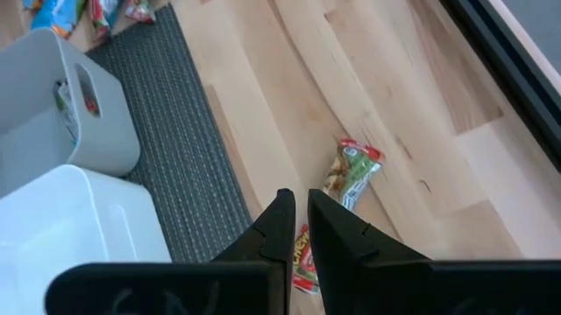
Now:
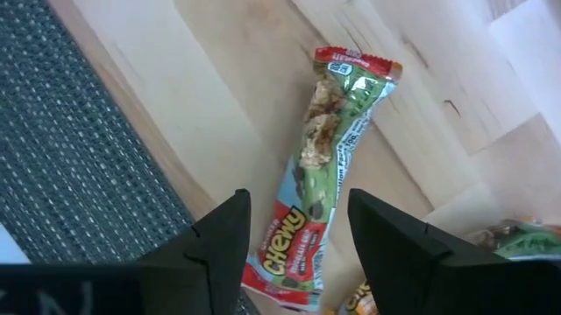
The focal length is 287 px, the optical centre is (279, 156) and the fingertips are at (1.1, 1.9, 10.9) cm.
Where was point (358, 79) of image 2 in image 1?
[360, 159]
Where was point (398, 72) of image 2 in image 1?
[384, 158]
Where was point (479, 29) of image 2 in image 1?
[448, 140]
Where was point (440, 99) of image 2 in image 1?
[417, 179]
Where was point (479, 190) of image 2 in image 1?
[439, 243]
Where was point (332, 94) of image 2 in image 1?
[343, 165]
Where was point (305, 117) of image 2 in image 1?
[326, 175]
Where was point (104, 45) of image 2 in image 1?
[228, 123]
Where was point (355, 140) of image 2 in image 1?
[356, 194]
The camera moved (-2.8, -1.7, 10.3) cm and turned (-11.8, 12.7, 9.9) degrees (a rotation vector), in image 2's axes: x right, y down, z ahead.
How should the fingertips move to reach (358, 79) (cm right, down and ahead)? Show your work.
Match in image 1: (360, 159)
Lens distortion: small
With the camera's turn undone = (360, 159) rotated by (11.8, -12.7, -9.9) degrees = (290, 92)
Parallax in x = 290 - 358 = -68 px
Pixels from centre = 290 - 279 = 11 px
Depth = (focal length * move right - pixels from centre * move ahead) / parallax = (287 * (-2.8) - 11 * 10.3) / (-68) = (-803.6 - 113.3) / (-68) = -916.9 / (-68) = 13.5 cm
Right of the camera = (x - centre x) * depth / focal length = (358 - 279) * 13.5 / 287 = 3.7 cm
Down from the camera = (y - centre y) * depth / focal length = (79 - 156) * 13.5 / 287 = -3.6 cm
Offset = (right, down, depth) - fingertips = (3.7, -3.6, 13.5) - (1.1, 1.9, 10.9) = (2.6, -5.5, 2.6) cm
Between the fingers? no
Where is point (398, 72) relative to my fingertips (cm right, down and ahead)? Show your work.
Match in image 1: (384, 158)
Lens distortion: small
With the camera's turn undone = (384, 158) rotated by (11.8, -12.7, -9.9) degrees = (312, 87)
Parallax in x = 312 - 398 = -86 px
Pixels from centre = 312 - 279 = 33 px
Depth = (focal length * move right - pixels from centre * move ahead) / parallax = (287 * (-2.8) - 33 * 10.3) / (-86) = (-803.6 - 339.9) / (-86) = -1143.5 / (-86) = 13.3 cm
Right of the camera = (x - centre x) * depth / focal length = (398 - 279) * 13.3 / 287 = 5.5 cm
Down from the camera = (y - centre y) * depth / focal length = (72 - 156) * 13.3 / 287 = -3.9 cm
Offset = (right, down, depth) - fingertips = (5.5, -3.9, 13.3) - (1.1, 1.9, 10.9) = (4.4, -5.8, 2.4) cm
Between the fingers? no
